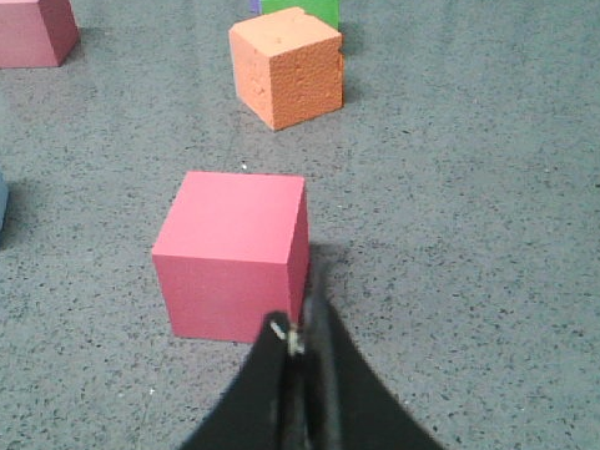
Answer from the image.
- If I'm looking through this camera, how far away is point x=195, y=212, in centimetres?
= 29.1
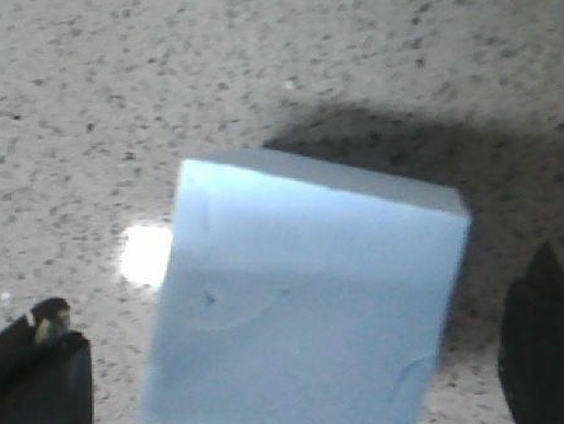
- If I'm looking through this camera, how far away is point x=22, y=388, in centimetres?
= 9.5
